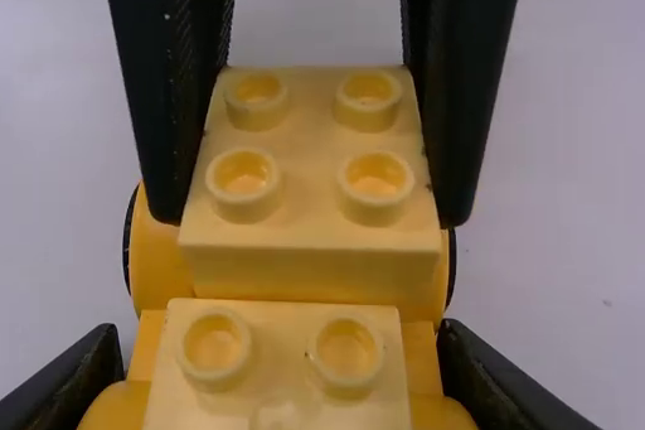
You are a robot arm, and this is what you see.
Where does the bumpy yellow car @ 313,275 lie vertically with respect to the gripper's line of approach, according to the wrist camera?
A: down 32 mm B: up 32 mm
B
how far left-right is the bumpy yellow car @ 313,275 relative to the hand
Right 4 mm
